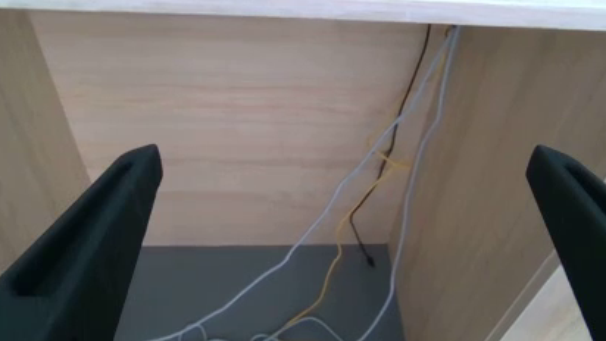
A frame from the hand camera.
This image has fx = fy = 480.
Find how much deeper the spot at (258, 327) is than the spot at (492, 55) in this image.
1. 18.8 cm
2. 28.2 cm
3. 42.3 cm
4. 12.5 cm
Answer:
3
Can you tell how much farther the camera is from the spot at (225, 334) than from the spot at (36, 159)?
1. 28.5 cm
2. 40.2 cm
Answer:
1
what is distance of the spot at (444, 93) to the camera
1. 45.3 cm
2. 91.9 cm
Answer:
2
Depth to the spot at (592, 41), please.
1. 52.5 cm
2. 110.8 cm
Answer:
1
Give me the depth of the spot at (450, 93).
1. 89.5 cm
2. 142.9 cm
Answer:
1
